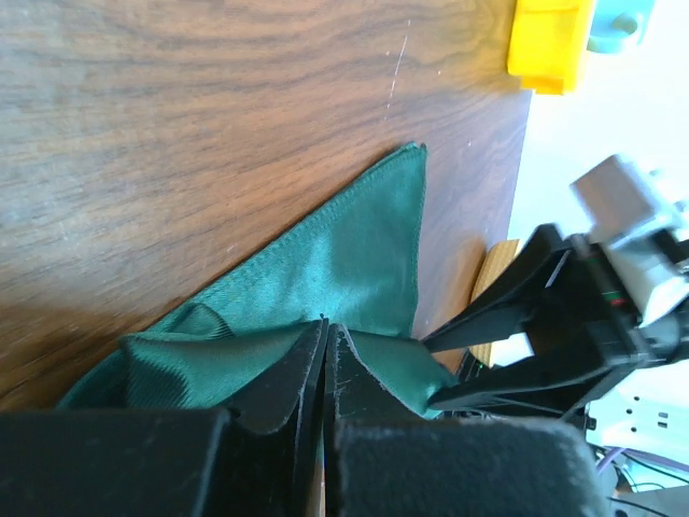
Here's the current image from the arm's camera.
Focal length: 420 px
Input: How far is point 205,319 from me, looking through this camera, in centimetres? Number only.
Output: 10.6
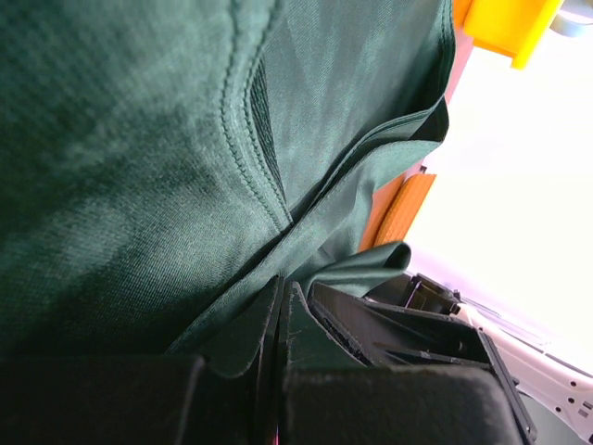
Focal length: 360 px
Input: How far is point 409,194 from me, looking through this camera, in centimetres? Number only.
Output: 47.0
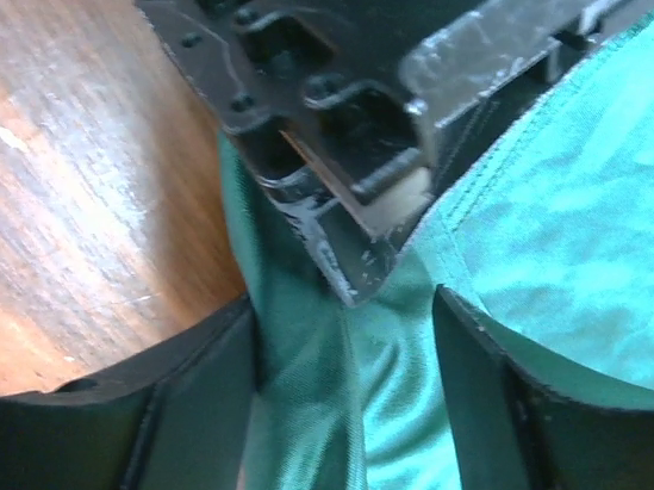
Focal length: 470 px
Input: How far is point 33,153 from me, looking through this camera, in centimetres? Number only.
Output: 12.6
